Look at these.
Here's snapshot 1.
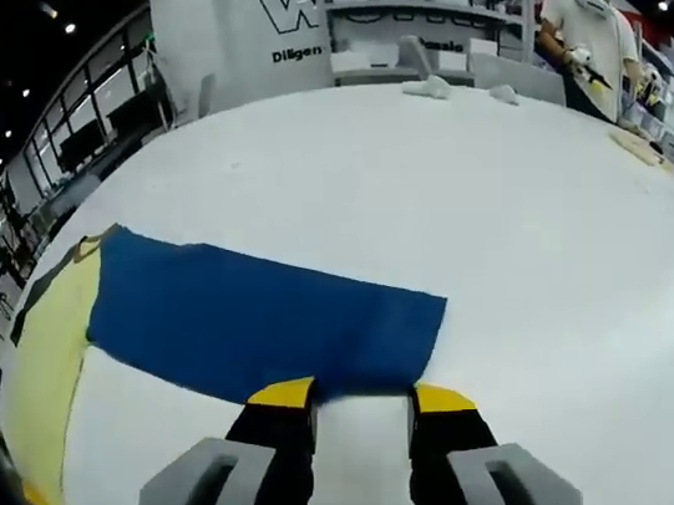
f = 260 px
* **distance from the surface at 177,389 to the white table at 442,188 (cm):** 27.9
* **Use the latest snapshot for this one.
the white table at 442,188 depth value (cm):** 23.9
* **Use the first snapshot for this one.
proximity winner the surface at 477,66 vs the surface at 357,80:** surface at 477,66
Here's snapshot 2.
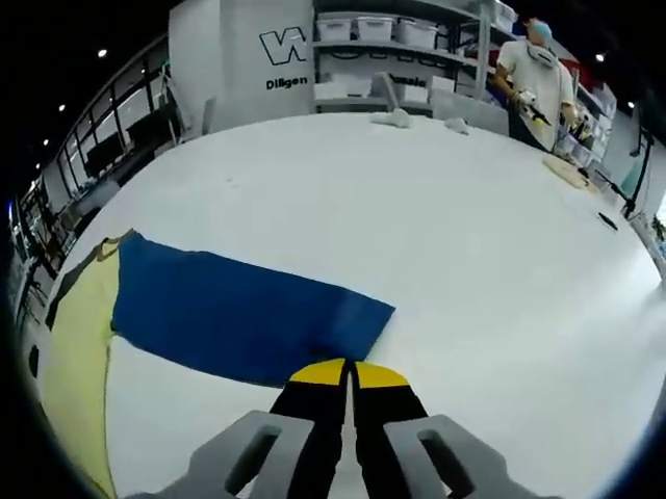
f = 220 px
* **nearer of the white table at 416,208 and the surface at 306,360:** surface at 306,360
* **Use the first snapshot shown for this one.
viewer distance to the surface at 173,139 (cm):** 69.8
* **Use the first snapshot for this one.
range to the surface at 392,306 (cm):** 14.9
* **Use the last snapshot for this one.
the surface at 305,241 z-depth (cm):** 22.2
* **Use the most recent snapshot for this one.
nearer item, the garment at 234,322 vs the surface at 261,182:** garment at 234,322
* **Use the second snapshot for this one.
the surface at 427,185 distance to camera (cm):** 30.2
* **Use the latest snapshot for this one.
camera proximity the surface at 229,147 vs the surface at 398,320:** surface at 398,320
